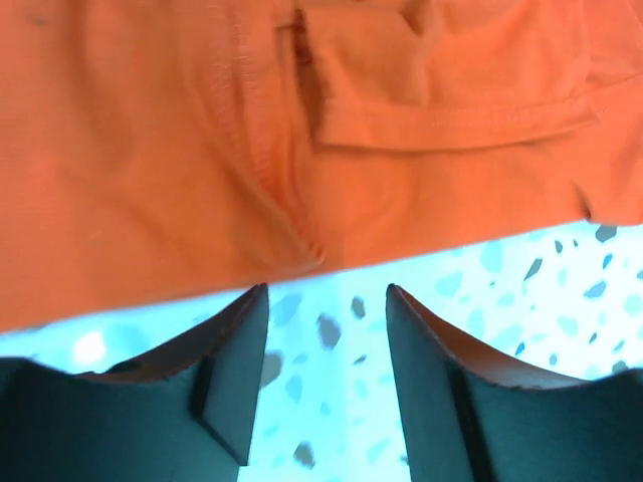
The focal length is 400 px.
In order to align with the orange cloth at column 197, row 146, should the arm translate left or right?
Horizontally, the orange cloth at column 197, row 146 is offset from the gripper to the left.
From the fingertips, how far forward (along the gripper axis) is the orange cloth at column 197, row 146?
Measured along the approach axis, the fingertips are short of the orange cloth at column 197, row 146 by 6.1 cm.
